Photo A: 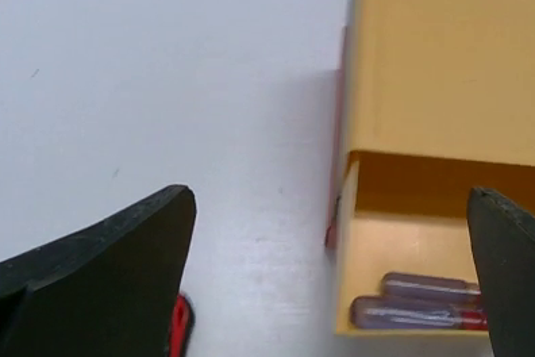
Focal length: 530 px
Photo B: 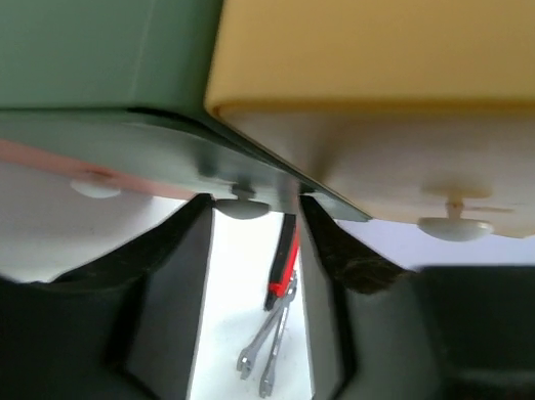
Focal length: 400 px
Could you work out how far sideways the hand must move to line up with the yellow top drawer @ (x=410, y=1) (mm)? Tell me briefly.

From here, 24 mm to the right.

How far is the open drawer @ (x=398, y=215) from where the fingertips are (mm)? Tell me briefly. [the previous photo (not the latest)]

About 202 mm straight-line.

